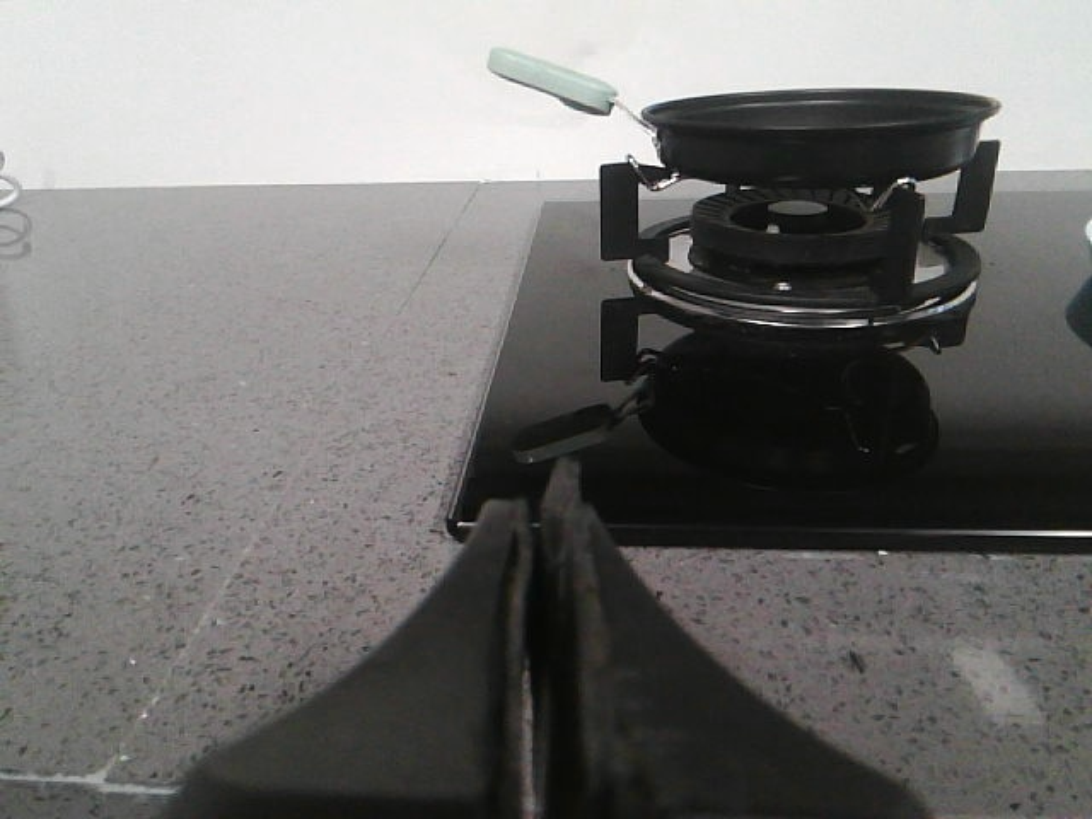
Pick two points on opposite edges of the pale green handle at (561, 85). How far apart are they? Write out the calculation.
True size ≈ 6.3 cm
Edge pixels: (489, 60), (613, 103)
Apparent size = √((613 - 489)² + (103 - 60)²) = 131 px
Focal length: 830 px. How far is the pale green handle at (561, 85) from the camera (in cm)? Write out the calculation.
Distance from the camera = focal length × true size / apparent size = 830 × 6.3 / 131 = 39.9 cm
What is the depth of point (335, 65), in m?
0.68
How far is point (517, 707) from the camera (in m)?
0.08
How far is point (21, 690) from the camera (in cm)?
20.5
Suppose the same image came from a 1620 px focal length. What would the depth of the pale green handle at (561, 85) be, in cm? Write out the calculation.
Distance from the camera = focal length × true size / apparent size = 1620 × 6.3 / 131 = 77.9 cm
